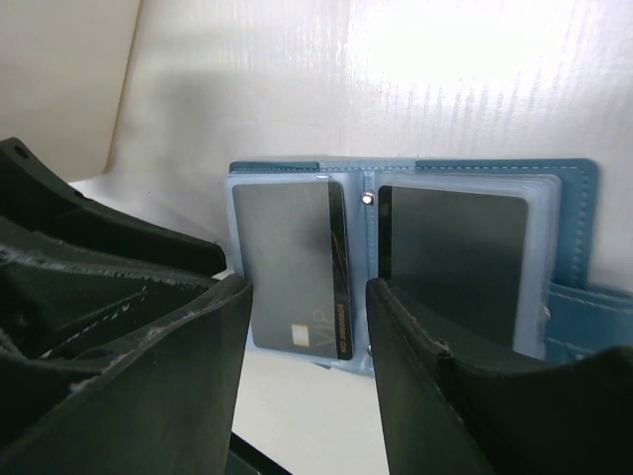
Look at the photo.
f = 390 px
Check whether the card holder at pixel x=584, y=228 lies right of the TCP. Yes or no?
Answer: Yes
